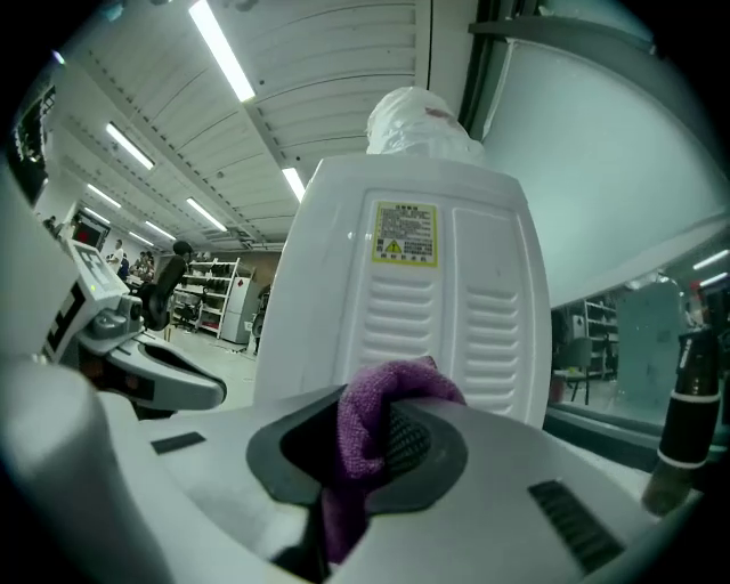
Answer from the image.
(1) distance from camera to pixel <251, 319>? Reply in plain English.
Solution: Roughly 348 cm.
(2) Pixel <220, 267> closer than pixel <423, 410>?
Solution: Nope.
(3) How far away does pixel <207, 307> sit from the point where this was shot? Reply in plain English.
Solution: The depth is 340 cm.
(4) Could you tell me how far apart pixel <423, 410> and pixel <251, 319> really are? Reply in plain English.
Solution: About 430 cm apart.
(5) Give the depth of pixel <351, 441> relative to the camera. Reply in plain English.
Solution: Maybe 7 cm.
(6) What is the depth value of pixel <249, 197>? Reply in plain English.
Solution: I'd estimate 270 cm.
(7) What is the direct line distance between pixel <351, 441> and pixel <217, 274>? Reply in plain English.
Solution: 517 cm
